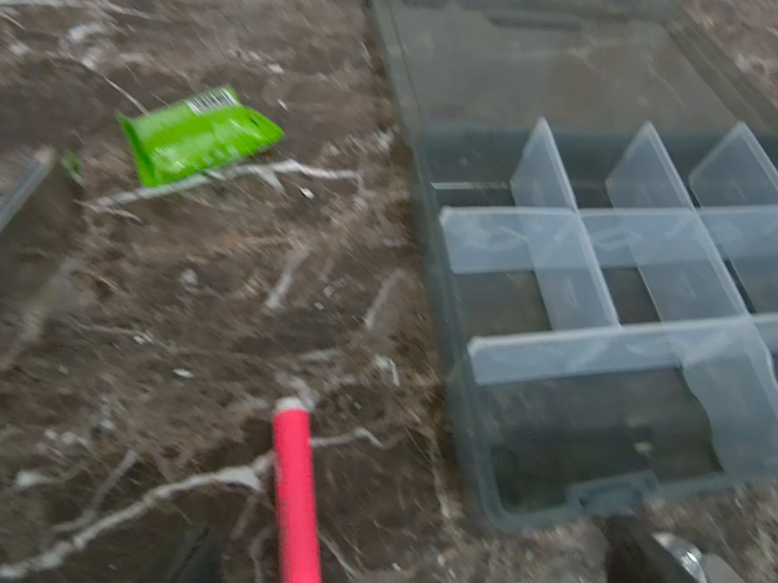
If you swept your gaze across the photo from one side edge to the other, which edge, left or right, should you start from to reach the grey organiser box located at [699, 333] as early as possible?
right
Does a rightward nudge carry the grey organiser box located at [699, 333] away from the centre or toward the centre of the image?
away from the centre
